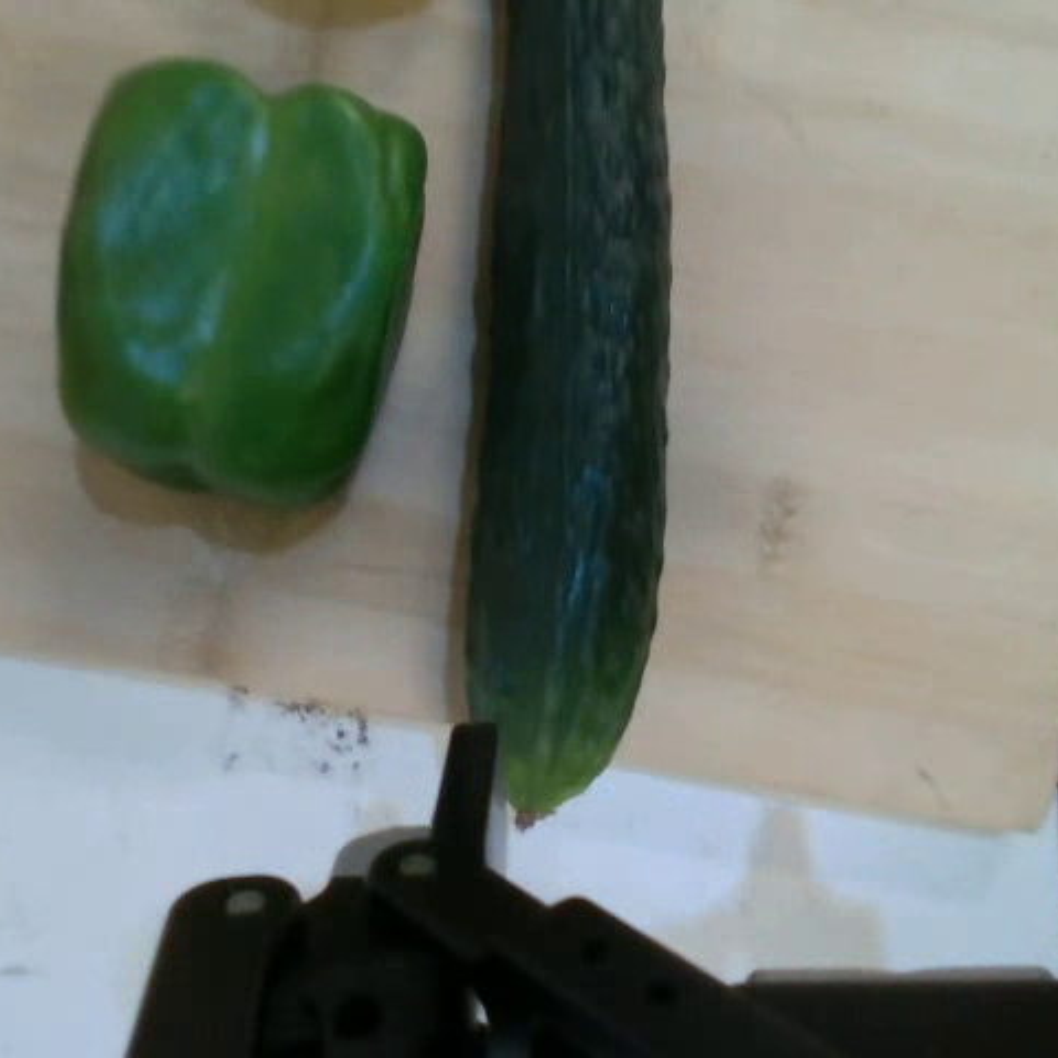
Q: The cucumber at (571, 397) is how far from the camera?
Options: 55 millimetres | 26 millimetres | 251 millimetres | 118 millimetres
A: 251 millimetres
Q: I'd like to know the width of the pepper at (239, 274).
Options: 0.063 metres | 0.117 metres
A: 0.063 metres
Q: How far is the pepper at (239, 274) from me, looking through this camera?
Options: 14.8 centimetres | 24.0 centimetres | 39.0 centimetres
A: 24.0 centimetres
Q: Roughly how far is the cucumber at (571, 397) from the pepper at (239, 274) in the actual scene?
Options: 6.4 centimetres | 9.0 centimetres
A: 6.4 centimetres
